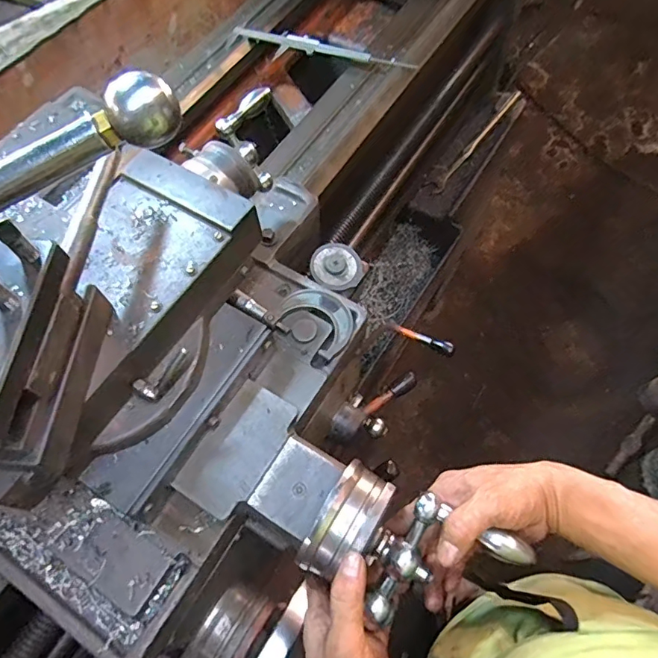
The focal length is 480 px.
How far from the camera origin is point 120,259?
0.403 metres

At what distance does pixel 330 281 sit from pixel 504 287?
1148 mm

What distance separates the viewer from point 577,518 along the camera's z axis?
37.8 centimetres

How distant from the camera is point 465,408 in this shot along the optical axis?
137.4 centimetres

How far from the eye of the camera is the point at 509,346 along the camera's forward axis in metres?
1.471

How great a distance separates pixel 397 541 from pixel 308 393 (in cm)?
14.9

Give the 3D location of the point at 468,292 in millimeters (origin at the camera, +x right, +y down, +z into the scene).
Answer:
(446, -116, 1548)

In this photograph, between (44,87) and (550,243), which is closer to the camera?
(44,87)

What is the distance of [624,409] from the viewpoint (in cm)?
134.2

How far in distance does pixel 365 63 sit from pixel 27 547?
0.734 m

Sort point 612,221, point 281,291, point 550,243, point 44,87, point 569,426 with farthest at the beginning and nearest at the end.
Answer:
1. point 612,221
2. point 550,243
3. point 569,426
4. point 44,87
5. point 281,291

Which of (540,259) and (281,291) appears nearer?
(281,291)

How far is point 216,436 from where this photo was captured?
423 mm

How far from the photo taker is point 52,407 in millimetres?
312

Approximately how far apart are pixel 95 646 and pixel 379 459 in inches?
38.82

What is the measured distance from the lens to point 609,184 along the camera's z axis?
169.9 centimetres

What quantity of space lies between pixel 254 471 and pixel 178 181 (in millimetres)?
263

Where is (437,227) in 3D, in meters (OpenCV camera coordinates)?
(0.243, -0.228, 1.082)

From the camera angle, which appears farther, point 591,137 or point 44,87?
point 591,137

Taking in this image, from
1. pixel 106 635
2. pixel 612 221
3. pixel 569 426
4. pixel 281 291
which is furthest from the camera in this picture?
pixel 612 221

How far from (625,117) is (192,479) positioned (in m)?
2.143

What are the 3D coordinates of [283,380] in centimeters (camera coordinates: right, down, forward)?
(-4.4, 5.0, 46.9)

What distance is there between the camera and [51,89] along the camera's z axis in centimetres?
102.2
